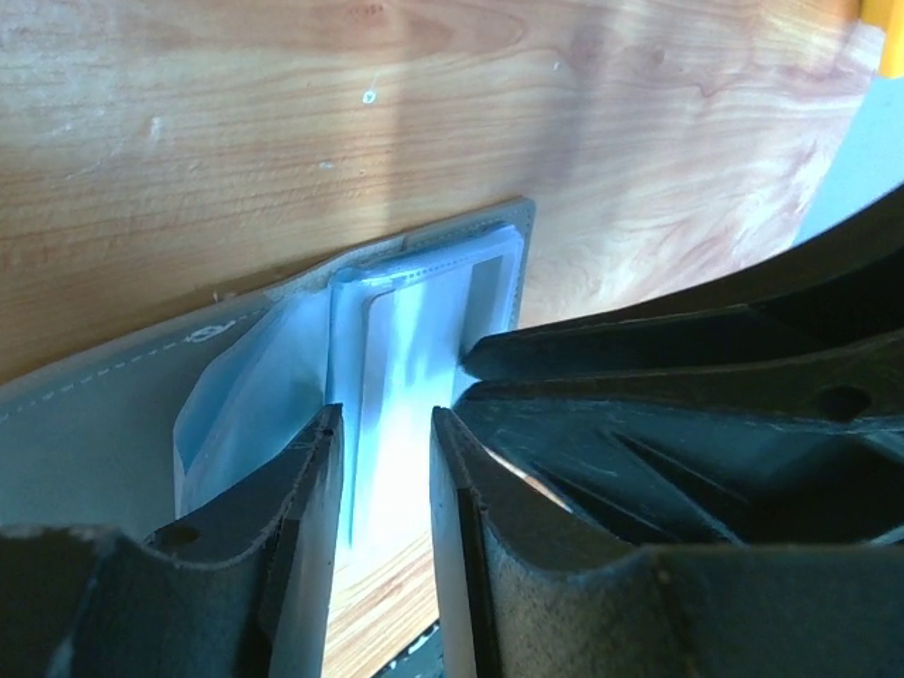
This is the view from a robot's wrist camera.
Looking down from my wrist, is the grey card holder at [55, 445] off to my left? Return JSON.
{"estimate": true}

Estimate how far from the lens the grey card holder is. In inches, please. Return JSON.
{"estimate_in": 4.2}

